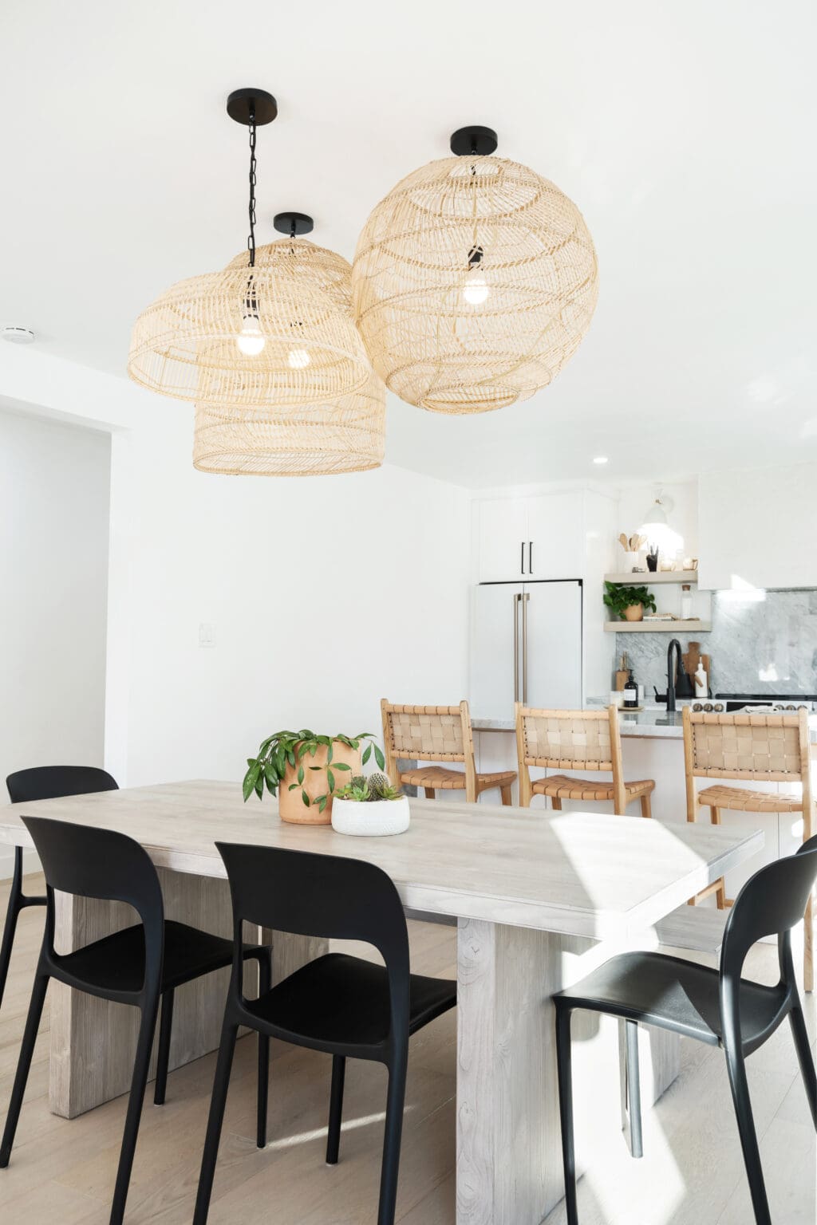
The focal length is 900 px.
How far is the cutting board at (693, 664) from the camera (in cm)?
608.6
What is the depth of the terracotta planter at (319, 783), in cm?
226.0
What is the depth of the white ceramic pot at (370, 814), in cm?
209.0
